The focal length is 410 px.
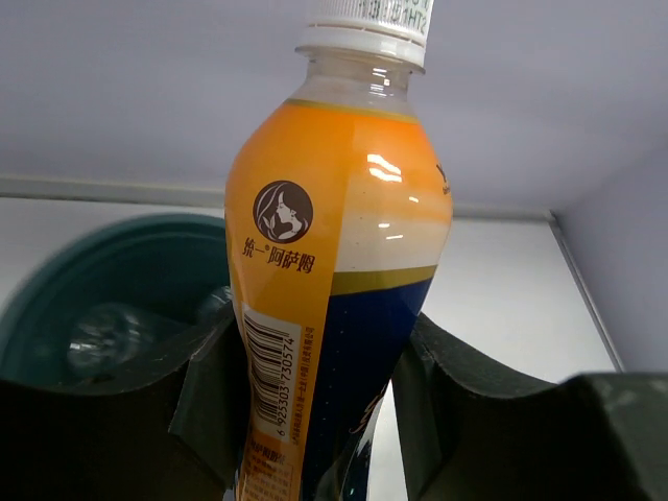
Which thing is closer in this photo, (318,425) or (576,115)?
(318,425)

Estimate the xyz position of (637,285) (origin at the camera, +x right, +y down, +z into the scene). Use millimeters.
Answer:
(582, 56, 783)

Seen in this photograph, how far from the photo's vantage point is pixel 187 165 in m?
0.58

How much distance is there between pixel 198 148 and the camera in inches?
21.91

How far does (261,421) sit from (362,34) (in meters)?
0.10

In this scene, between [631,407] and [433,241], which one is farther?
[433,241]

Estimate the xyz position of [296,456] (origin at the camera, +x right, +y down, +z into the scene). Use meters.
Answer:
(-0.010, 0.051, 0.103)

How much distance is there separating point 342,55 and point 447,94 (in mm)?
507

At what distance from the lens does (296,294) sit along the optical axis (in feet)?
0.28

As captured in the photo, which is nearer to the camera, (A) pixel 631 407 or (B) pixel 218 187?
(A) pixel 631 407

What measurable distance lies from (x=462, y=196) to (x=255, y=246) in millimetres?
761

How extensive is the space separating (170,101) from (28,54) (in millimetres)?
135

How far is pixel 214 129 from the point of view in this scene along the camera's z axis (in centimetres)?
53.0

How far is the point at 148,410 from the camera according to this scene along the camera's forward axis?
0.05 meters

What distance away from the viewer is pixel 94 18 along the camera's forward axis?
380 millimetres

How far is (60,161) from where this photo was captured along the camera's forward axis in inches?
20.90

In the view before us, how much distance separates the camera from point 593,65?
1.779ft

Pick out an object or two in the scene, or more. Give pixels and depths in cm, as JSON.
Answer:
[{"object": "dark teal bin", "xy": [94, 251], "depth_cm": 29.1}, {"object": "orange bottle", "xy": [334, 230], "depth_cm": 8.0}]
